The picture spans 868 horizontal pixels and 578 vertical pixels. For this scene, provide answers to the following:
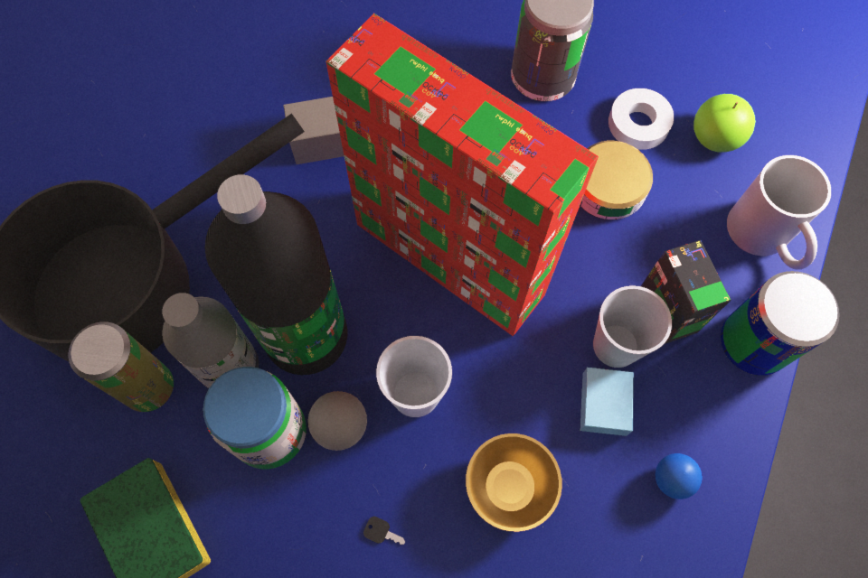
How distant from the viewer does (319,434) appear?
2.441 ft

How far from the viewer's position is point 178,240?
2.841 ft

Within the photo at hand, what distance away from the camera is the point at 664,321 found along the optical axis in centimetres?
75.7

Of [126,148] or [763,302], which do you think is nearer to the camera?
[763,302]

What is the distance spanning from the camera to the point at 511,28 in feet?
3.19

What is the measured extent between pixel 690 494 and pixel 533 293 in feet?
0.78

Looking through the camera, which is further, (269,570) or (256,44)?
(256,44)

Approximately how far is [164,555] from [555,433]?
0.39 metres

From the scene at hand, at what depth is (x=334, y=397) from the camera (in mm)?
752

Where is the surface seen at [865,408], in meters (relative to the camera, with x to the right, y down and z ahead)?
(0.933, 0.259, 1.708)

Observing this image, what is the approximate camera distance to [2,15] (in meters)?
0.97

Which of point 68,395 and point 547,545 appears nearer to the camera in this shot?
point 547,545

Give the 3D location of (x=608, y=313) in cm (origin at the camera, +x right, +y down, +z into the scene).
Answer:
(17.6, 2.5, 79.5)

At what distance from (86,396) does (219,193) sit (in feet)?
1.24

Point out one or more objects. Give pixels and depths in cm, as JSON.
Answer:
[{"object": "bottle", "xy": [277, 275], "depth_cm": 58.7}]

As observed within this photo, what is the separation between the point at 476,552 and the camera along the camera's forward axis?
0.75 metres

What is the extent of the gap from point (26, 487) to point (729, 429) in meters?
0.70

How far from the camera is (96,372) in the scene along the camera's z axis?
2.211 ft
